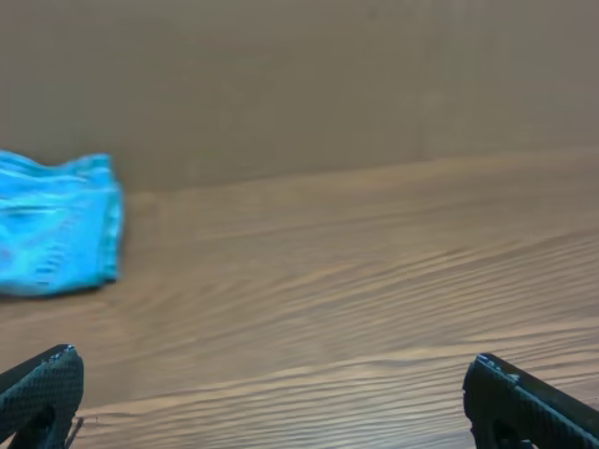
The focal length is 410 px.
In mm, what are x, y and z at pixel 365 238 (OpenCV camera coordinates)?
(74, 16, 470)

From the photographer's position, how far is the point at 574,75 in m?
0.673

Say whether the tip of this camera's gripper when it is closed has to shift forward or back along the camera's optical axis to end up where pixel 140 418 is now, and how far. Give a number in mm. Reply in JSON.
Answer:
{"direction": "forward", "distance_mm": 176}

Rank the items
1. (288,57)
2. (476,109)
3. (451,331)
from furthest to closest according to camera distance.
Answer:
(476,109), (288,57), (451,331)

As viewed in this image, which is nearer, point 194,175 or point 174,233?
point 174,233

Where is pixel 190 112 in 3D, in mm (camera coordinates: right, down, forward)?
(-151, -154, 550)

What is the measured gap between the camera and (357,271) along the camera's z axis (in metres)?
0.415

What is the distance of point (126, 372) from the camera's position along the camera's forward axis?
305 millimetres

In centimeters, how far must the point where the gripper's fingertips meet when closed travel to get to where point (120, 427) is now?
23.0

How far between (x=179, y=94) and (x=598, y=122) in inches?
27.95

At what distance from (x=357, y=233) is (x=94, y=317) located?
291 mm

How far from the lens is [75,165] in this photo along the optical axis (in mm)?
514

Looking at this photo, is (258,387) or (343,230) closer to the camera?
(258,387)

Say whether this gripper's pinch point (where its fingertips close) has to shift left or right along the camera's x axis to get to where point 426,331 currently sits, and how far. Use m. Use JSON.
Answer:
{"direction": "right", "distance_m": 0.111}

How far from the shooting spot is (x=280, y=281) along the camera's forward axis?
40.2 cm

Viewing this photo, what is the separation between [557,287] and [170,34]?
51.1cm

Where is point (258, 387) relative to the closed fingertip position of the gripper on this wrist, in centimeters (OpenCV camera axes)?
(-2.4, 8.5, 19.9)

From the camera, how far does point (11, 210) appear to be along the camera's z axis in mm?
430

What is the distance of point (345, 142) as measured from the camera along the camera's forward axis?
2.064 feet

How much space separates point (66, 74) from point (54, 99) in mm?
37

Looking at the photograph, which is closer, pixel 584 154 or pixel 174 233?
pixel 174 233

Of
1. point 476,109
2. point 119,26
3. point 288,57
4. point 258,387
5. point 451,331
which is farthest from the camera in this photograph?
point 476,109

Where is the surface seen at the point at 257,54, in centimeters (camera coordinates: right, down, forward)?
(-5.6, -22.6, 53.5)

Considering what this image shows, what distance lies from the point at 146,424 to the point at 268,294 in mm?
155

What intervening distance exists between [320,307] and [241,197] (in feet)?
0.827

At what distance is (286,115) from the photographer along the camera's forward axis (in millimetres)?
586

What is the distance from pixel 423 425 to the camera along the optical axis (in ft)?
0.876
